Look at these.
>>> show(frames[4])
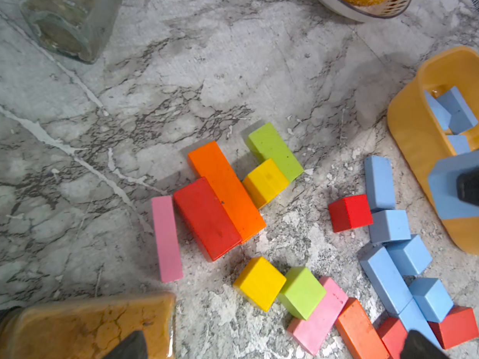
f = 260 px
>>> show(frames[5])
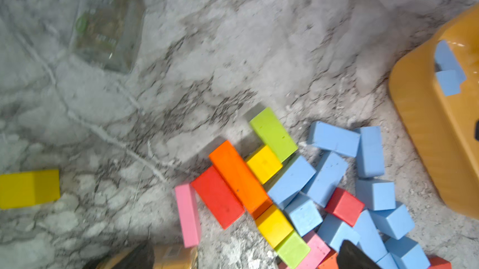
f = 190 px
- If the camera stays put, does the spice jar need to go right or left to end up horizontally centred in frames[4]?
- right
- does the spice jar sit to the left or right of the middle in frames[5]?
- left
